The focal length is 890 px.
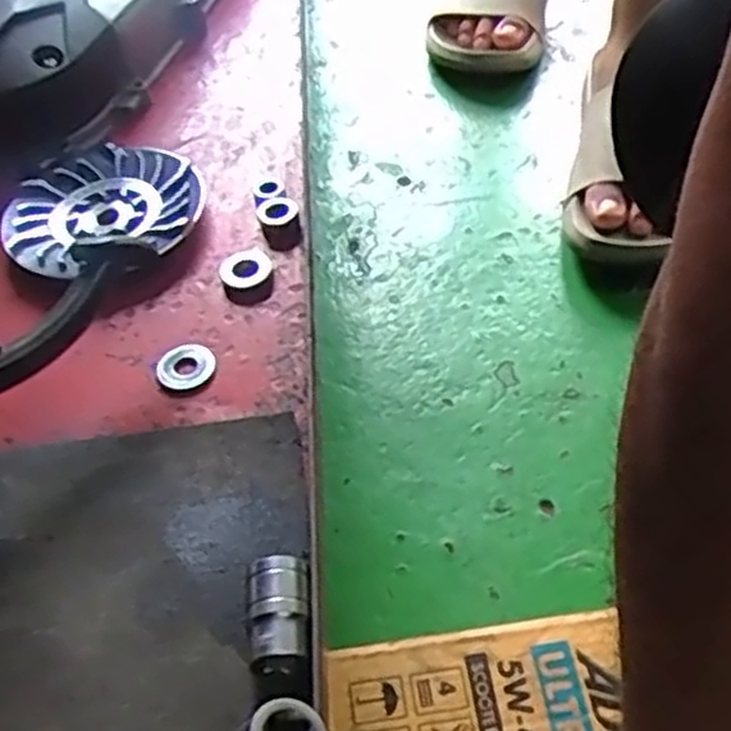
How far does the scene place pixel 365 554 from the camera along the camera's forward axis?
0.53 metres

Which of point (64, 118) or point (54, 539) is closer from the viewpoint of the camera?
point (54, 539)

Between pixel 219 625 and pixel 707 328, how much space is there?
0.698ft

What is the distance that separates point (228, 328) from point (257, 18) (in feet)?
1.06

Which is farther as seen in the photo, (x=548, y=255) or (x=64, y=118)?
(x=548, y=255)

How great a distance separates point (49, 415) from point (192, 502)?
0.10m

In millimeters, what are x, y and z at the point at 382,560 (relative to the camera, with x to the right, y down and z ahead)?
(10, 115, 526)

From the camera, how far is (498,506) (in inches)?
21.36

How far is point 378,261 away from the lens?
2.282 feet

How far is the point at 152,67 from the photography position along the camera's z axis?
62.6 cm

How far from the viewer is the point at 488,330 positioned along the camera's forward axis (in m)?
0.64

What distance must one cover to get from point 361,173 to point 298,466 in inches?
17.02

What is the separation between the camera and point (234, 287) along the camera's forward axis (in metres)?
0.48

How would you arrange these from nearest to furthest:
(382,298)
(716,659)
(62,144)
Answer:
(716,659), (62,144), (382,298)

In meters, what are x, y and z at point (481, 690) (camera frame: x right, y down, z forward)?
(0.059, 0.166, 0.454)

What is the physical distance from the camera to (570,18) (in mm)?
917

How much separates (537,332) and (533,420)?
79 mm

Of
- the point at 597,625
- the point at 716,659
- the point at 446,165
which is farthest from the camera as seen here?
the point at 446,165

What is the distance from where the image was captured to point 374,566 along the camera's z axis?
0.52 metres

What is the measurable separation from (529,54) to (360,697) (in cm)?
60.9

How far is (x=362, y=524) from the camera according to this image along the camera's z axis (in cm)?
54.4

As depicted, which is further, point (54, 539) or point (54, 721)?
point (54, 539)

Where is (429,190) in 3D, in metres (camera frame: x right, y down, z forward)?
(0.054, -0.148, 0.750)
